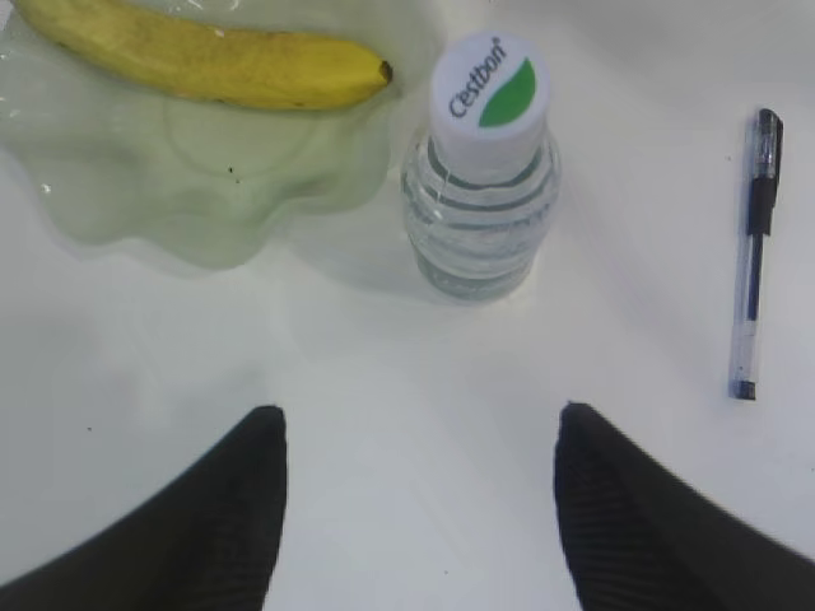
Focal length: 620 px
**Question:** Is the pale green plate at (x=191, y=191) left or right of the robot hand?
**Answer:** left

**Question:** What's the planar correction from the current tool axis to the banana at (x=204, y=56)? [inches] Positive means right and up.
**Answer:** [-4.4, 2.6]

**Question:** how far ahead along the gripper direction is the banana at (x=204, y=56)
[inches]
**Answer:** 10.0

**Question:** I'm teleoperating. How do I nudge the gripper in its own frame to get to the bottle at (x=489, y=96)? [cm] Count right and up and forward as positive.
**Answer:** [1.8, 6.0, 6.8]

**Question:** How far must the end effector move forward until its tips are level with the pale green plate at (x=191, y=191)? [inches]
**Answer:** 9.6

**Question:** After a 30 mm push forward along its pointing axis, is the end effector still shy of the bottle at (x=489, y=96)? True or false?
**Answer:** true

